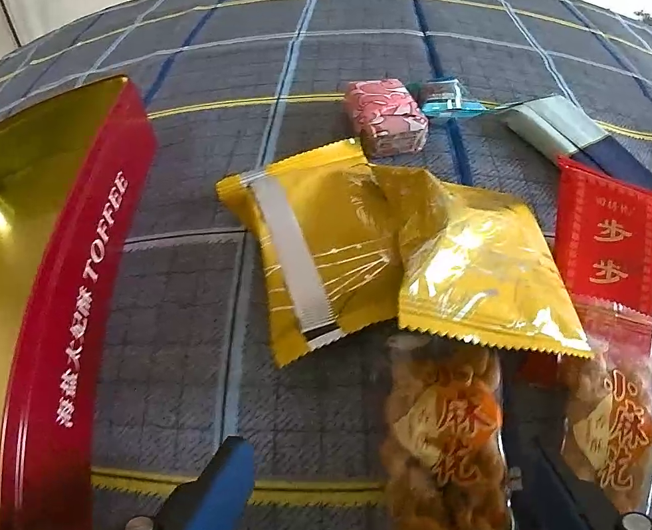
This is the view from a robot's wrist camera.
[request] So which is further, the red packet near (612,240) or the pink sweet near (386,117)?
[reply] The more distant is the pink sweet.
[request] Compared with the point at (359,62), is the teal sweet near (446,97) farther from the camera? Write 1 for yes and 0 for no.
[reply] 0
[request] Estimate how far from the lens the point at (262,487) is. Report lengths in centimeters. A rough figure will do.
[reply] 12 cm from the camera.
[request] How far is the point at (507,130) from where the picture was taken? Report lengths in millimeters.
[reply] About 221 mm from the camera.
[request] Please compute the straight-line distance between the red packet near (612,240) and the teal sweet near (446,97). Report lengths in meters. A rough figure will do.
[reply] It's about 0.11 m.
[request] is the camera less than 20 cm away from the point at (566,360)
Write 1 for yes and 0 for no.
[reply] 1
